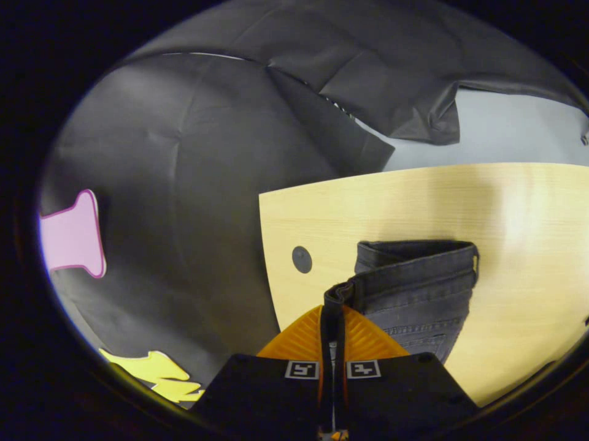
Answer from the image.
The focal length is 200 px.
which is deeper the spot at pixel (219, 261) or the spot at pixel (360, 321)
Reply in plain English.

Of the pair the spot at pixel (219, 261) and the spot at pixel (360, 321), the one farther out is the spot at pixel (219, 261).

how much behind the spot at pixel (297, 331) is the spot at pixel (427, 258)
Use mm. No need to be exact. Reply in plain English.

The distance from the camera to the spot at pixel (427, 258) minus the distance to the spot at pixel (297, 331) comes out to 56 millimeters.

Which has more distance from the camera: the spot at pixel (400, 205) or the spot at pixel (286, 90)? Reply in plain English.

Comparing how far the spot at pixel (286, 90) and the spot at pixel (400, 205) are from the camera, the farther is the spot at pixel (286, 90).

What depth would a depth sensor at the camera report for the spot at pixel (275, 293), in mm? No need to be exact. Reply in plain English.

The spot at pixel (275, 293) sits 448 millimeters from the camera.

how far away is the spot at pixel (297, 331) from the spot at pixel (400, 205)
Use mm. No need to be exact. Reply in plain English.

The vector from the spot at pixel (400, 205) to the spot at pixel (297, 331) has a length of 186 millimeters.

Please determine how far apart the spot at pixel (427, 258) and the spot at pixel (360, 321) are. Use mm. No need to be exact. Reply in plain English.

The straight-line distance between the spot at pixel (427, 258) and the spot at pixel (360, 321) is 107 millimeters.

